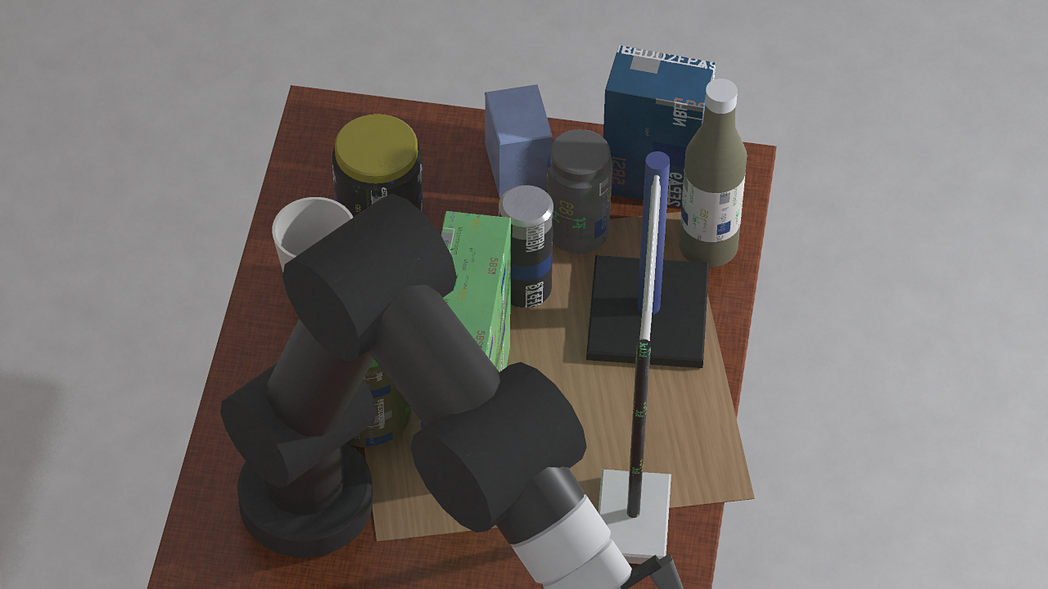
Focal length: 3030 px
Q1. Checking: how far is the block at [517, 137] from my camera right now? (Unit: cm)
A1. 304 centimeters

Q2. Distance of the can at [529, 244] from the lens? (Unit: cm)
A2. 293 centimeters

Q3. Along the viewing direction, how far away is the jar at [376, 163]? (Unit: cm)
A3. 300 centimeters

Q4. Which has more distance from the camera: point [824, 64] or the bottle at [714, 182]?
A4. Point [824, 64]

Q5. Quick one: depth of point [466, 491]? (Unit: cm)
A5. 240 centimeters

Q6. Give the depth of point [298, 436] relative to the camera. (Unit: cm)
A6. 270 centimeters

Q7. Estimate the distance between the camera and point [386, 174]. (Unit: cm)
A7. 299 centimeters

